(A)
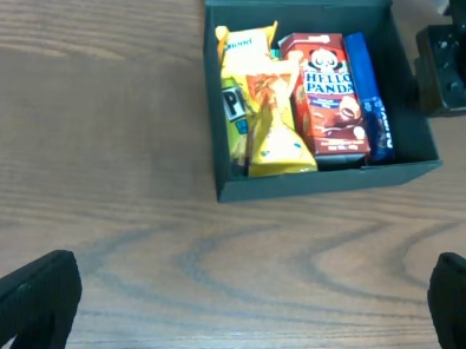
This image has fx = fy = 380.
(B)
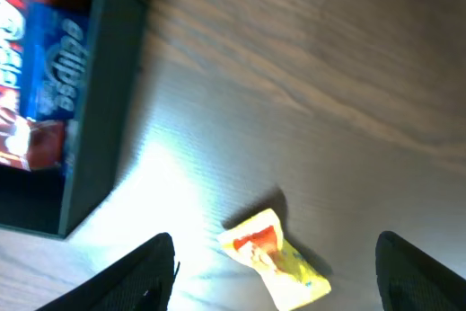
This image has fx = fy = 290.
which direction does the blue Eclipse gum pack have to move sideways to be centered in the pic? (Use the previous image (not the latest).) Left
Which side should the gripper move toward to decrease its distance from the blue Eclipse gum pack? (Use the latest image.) Left
